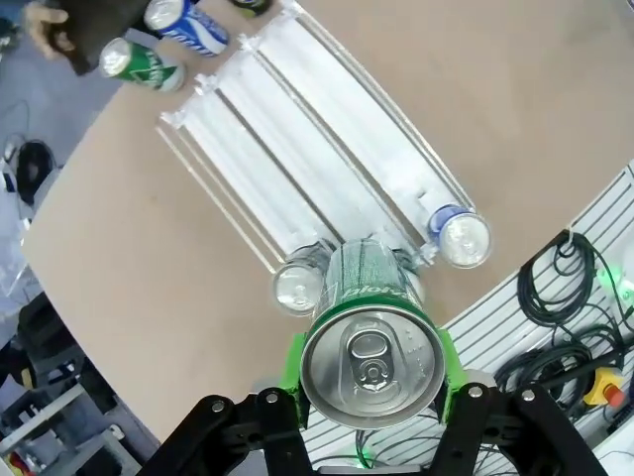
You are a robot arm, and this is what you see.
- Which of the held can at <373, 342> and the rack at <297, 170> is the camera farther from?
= rack
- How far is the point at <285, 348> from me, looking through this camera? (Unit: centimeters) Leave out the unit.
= 51.7
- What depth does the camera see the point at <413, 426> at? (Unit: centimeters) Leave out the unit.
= 66.6
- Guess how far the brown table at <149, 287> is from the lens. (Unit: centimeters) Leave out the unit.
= 54.1
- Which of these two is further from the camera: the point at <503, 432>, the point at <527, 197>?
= point at <527, 197>
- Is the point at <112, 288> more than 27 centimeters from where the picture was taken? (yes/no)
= yes
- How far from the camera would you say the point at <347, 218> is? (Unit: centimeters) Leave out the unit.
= 45.8
